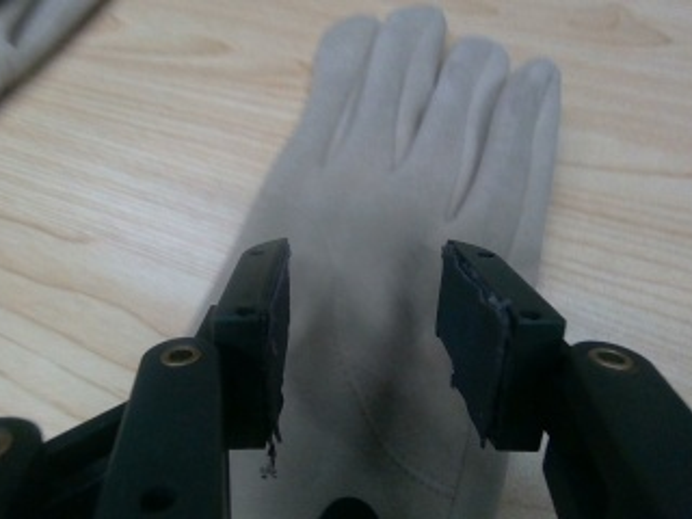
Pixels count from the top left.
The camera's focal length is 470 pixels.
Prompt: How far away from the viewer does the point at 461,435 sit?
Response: ~9.6 centimetres

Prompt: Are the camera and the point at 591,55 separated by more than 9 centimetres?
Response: Yes

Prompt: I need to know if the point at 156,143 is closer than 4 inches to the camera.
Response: No

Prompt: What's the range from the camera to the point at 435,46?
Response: ~17.4 centimetres

